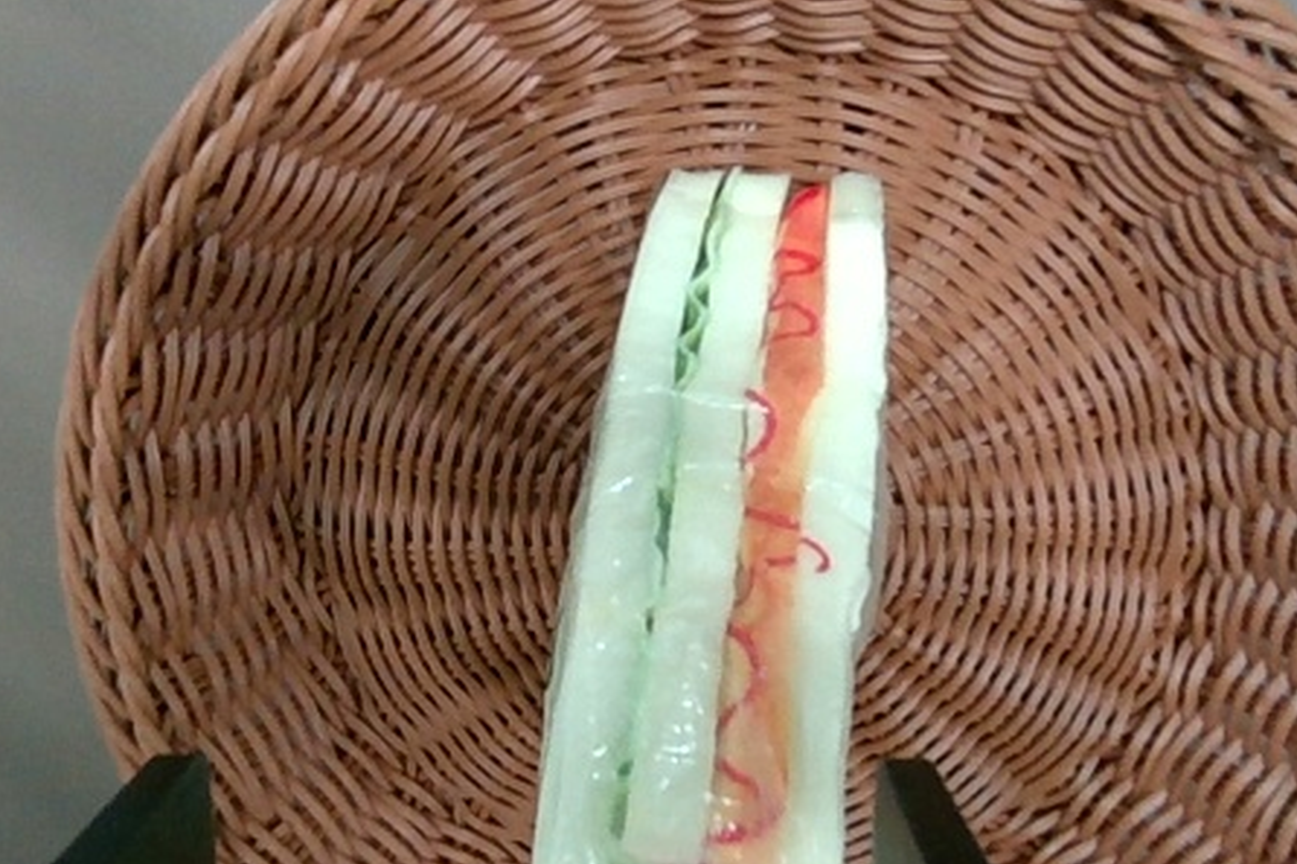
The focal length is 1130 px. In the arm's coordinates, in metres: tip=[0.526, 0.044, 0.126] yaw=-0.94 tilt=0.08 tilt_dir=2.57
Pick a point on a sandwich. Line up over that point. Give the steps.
Sandwich: at (719, 600)
Spot straight below the gripper: (562, 737)
Gap right in the image ~ 0.024 m
Gap up in the image ~ 0.017 m
Image right, in the arm's axes = (cos(yaw), sin(yaw)) = (cos(-0.94), sin(-0.94)) = (0.590, -0.808)
Image up, in the arm's axes = (-sin(yaw), cos(yaw)) = (0.808, 0.590)
Move = gap right * image right + gap up * image up = 0.024 * (0.590, -0.808) + 0.017 * (0.808, 0.590) = (0.028, -0.009) m
Goal = tip + move = (0.526, 0.044) + (0.028, -0.009) = (0.554, 0.035) m
Length of the move = sqrt(0.028**2 + (-0.009)**2) = 0.029 m
Lined up to begin with (within 0.02 m)? 0.029 >= 0.02, so no
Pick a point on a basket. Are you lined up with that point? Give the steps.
Basket: at (283, 370)
Spot straight below the gripper: (562, 737)
Gap right in the image ~ -0.078 m
Gap up in the image ~ 0.042 m
Image right, in the arm's axes = (cos(yaw), sin(yaw)) = (cos(-0.94), sin(-0.94)) = (0.590, -0.808)
Image up, in the arm's axes = (-sin(yaw), cos(yaw)) = (0.808, 0.590)
Move = gap right * image right + gap up * image up = -0.078 * (0.590, -0.808) + 0.042 * (0.808, 0.590) = (-0.012, 0.088) m
Goal = tip + move = (0.526, 0.044) + (-0.012, 0.088) = (0.514, 0.132) m
Length of the move = sqrt((-0.012)**2 + 0.088**2) = 0.089 m
Lined up (within 0.02 m)? 0.089 >= 0.02, so no
